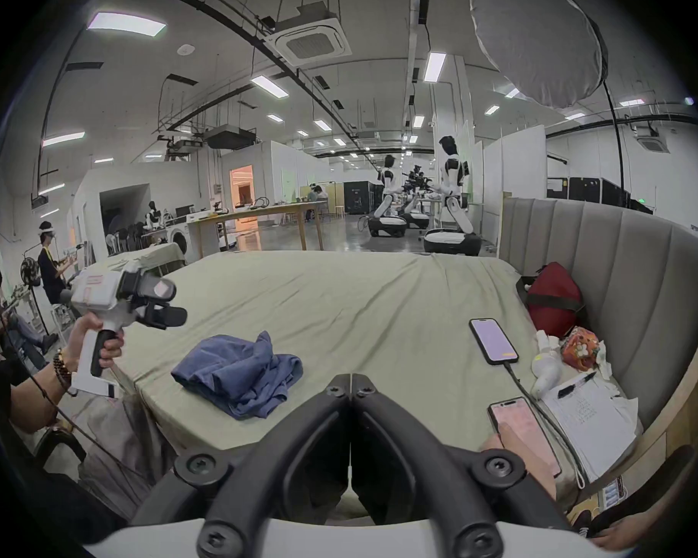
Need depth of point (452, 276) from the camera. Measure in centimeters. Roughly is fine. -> Close to 81 cm.
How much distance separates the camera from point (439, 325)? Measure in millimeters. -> 506 mm from the camera.
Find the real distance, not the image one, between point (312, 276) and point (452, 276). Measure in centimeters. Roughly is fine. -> Somewhere around 57 cm.
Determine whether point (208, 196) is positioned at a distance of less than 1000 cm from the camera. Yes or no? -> yes
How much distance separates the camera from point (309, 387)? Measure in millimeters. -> Looks like 348 mm.
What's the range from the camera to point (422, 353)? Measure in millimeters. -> Roughly 418 mm.
